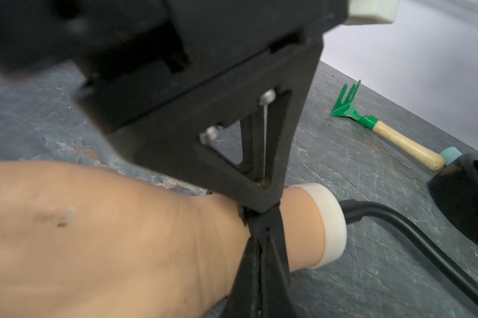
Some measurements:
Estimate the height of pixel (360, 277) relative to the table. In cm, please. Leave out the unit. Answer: 0.0
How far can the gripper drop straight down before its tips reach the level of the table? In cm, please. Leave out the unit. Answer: 4.8
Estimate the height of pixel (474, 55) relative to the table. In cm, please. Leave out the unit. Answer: 11.7
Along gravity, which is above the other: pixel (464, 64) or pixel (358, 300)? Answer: pixel (464, 64)
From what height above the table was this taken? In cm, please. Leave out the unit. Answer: 14.4
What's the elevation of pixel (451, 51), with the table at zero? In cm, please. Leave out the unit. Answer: 11.0
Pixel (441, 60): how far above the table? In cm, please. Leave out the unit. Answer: 9.3
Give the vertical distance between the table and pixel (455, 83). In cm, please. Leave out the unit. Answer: 7.2
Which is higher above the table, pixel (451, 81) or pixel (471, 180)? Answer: pixel (451, 81)
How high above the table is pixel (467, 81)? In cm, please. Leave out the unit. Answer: 8.2
